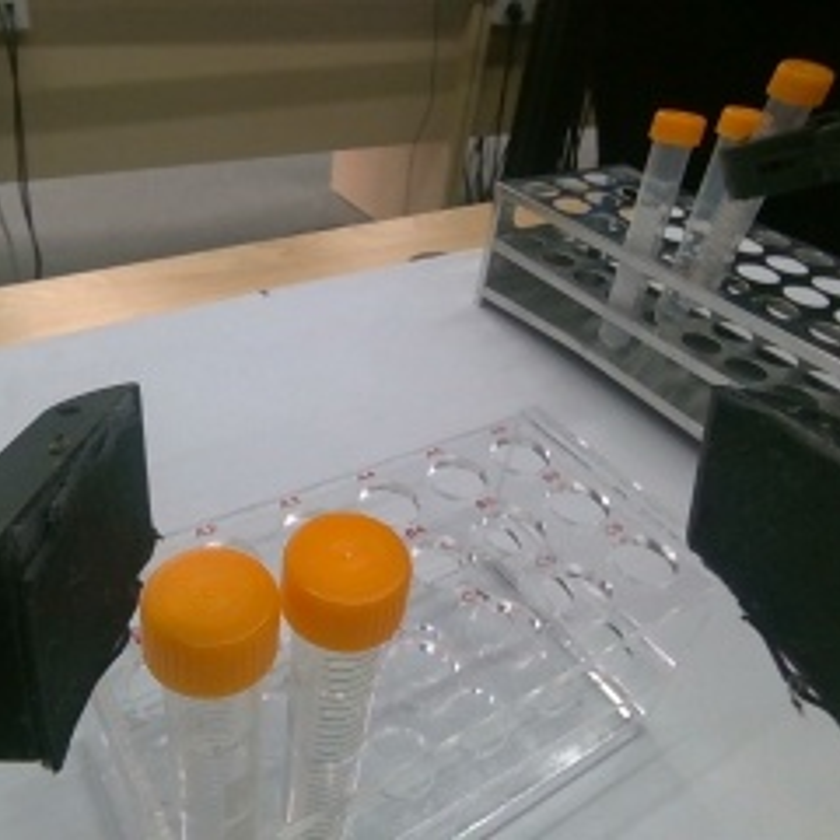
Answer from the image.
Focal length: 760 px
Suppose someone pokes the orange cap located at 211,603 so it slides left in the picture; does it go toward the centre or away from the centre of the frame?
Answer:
Away from the centre.
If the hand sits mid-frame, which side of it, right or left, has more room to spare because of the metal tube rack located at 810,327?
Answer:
Left.
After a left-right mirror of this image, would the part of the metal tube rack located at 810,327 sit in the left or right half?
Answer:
Left.
